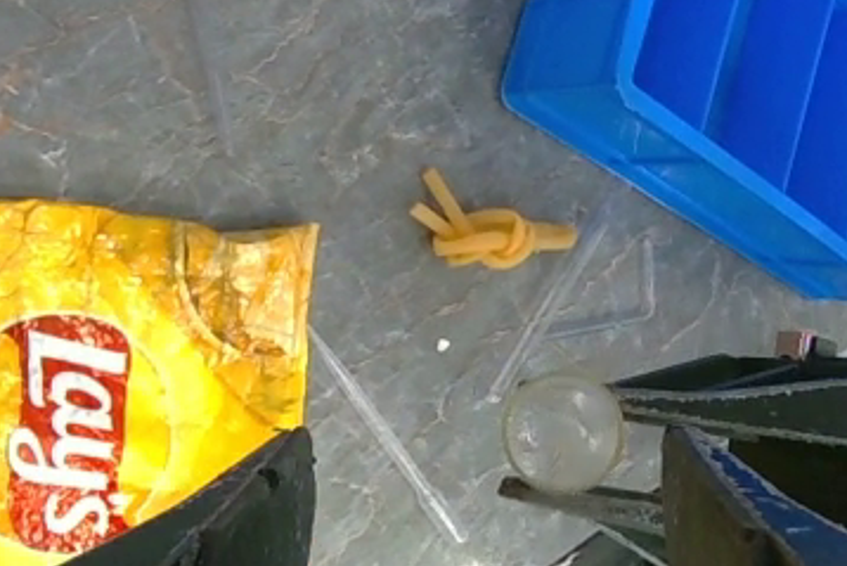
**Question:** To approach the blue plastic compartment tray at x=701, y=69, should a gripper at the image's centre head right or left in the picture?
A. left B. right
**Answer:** B

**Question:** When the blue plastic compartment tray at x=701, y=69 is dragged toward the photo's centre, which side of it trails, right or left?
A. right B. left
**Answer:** A

